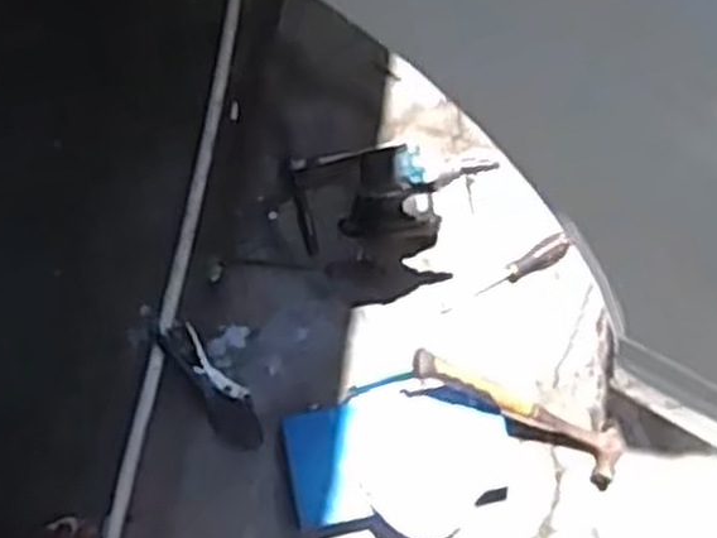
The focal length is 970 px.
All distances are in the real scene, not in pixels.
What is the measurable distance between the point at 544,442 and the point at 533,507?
8.9 cm

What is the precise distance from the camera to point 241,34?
1.453 meters

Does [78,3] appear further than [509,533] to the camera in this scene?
Yes

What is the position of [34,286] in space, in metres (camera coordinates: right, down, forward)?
(-0.468, 0.024, 1.406)

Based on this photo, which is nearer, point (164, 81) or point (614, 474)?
point (614, 474)

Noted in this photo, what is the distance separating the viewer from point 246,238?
142.8 centimetres

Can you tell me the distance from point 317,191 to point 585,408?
498mm

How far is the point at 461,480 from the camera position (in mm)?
1331

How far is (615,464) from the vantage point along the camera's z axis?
135.4 cm

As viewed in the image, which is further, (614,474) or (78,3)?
(78,3)

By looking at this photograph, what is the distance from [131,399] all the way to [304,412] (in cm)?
24.1

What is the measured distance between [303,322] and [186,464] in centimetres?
25.3

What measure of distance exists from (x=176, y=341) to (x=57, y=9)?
593 mm

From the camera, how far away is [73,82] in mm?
1516

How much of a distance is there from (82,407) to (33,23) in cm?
63.1

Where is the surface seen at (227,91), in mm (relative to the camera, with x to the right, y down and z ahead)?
(-198, -269, 1458)

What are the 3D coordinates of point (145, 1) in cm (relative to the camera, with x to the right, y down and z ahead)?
(-34.2, -42.8, 153.5)

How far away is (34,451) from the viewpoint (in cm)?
132.4

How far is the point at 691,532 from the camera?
4.394 ft

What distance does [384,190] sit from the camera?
1216 mm

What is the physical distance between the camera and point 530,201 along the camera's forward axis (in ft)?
4.683
